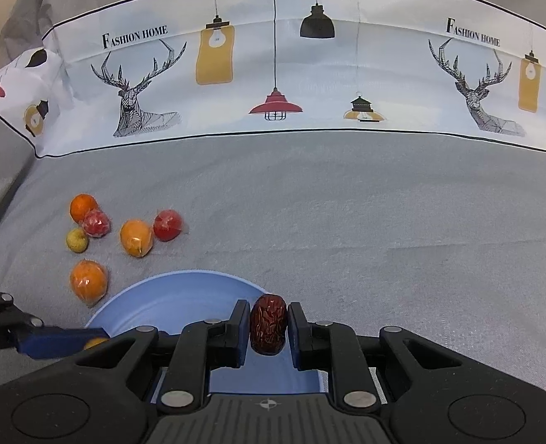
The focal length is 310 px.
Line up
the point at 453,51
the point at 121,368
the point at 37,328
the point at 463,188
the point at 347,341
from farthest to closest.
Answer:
1. the point at 453,51
2. the point at 463,188
3. the point at 37,328
4. the point at 347,341
5. the point at 121,368

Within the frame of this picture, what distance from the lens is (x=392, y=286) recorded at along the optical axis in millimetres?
260

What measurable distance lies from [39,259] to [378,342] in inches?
14.91

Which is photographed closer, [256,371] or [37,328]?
[37,328]

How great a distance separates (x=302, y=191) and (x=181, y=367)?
29.3 cm

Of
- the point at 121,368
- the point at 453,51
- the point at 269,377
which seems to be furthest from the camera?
the point at 453,51

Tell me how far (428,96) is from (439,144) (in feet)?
0.434

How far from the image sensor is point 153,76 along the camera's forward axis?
480 mm

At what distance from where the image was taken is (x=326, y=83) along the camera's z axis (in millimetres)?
475

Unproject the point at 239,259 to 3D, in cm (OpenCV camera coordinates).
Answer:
(-3.2, 3.5, 29.2)

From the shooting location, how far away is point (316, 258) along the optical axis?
0.938 feet

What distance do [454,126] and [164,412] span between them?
53.8 centimetres

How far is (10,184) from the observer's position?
0.365 m

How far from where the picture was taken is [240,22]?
44.2cm

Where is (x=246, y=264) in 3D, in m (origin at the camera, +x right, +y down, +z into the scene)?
(-0.025, 0.039, 0.287)

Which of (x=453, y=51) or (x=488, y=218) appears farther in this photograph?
(x=453, y=51)

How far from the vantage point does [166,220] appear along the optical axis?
307mm

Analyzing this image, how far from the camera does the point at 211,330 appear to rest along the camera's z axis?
0.098 meters

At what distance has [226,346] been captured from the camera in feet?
0.303

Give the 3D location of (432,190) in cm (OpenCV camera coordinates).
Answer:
(19.1, -3.9, 33.8)

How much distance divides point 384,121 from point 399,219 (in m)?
0.201

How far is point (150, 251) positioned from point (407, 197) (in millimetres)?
289

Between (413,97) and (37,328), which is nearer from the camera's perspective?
(37,328)
